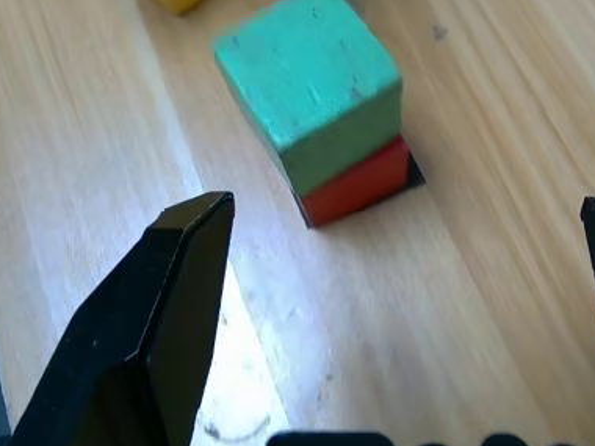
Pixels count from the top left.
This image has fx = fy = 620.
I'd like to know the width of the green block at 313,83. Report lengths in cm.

4.4 cm

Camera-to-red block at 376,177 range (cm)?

22.3 cm

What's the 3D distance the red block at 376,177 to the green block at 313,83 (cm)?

5.6 cm

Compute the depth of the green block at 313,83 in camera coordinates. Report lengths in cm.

17.8 cm

